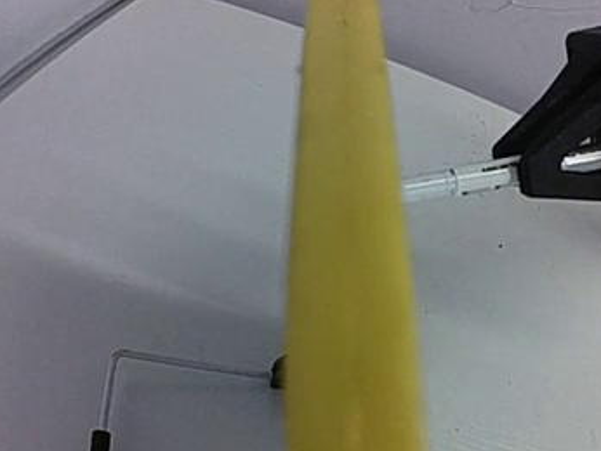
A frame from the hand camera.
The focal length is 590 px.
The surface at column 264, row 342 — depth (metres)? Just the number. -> 0.38
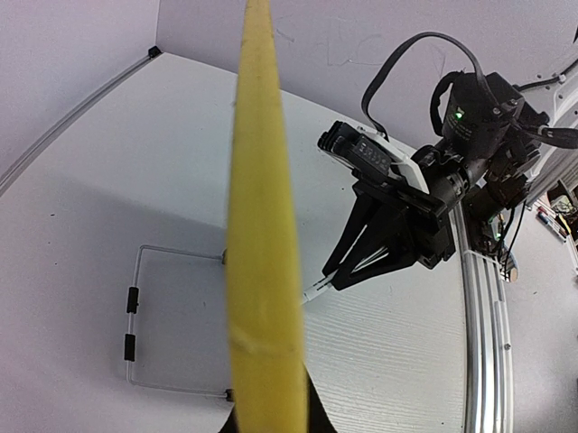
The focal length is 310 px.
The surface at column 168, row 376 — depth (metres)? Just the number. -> 0.26
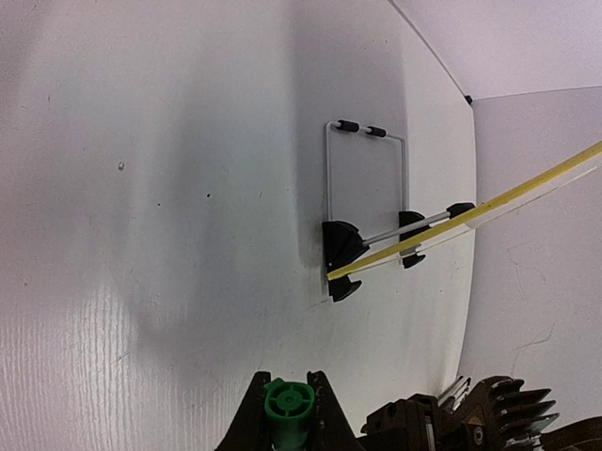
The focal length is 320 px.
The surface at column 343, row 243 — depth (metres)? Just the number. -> 0.28
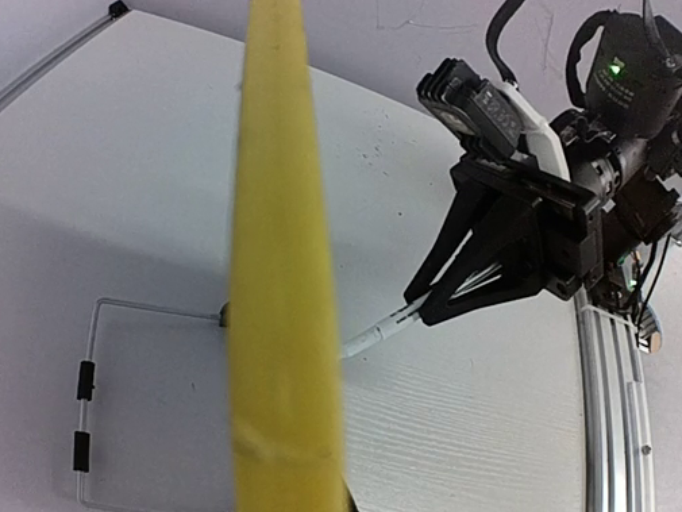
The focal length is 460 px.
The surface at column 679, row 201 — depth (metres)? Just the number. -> 0.44
